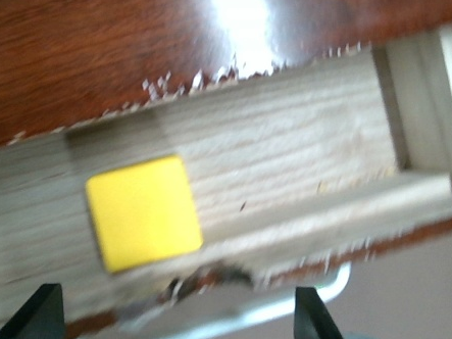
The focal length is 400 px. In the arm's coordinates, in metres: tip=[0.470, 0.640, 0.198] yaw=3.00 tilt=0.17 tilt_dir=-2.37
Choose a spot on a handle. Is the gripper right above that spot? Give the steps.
Handle: at (217, 331)
Spot straight below the gripper: (178, 267)
Error right in the picture ≈ 0.023 m
Error up in the picture ≈ -0.043 m
Picture right, in the arm's axes = (cos(yaw), sin(yaw)) = (cos(3.00), sin(3.00)) = (-0.990, 0.141)
Picture up, in the arm's axes = (-sin(yaw), cos(yaw)) = (-0.141, -0.990)
Move = error right · picture right + error up · picture up = 0.023 · (-0.990, 0.141) + (-0.043) · (-0.141, -0.990) = (-0.017, 0.046) m
Goal = tip + move = (0.470, 0.640) + (-0.017, 0.046) = (0.453, 0.686) m
Length of the move = √((-0.017)² + 0.046²) = 0.049 m
Lined up (within 0.02 m)? 0.049 ≥ 0.02, so no
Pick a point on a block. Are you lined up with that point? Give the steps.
Block: at (145, 212)
Spot straight below the gripper: (178, 267)
Error right in the picture ≈ -0.016 m
Error up in the picture ≈ 0.030 m
Picture right, in the arm's axes = (cos(yaw), sin(yaw)) = (cos(3.00), sin(3.00)) = (-0.990, 0.141)
Picture up, in the arm's axes = (-sin(yaw), cos(yaw)) = (-0.141, -0.990)
Move = error right · picture right + error up · picture up = -0.016 · (-0.990, 0.141) + 0.030 · (-0.141, -0.990) = (0.012, -0.032) m
Goal = tip + move = (0.470, 0.640) + (0.012, -0.032) = (0.482, 0.608) m
Length of the move = √(0.012² + (-0.032)²) = 0.034 m
Lined up (within 0.02 m)? 0.034 ≥ 0.02, so no
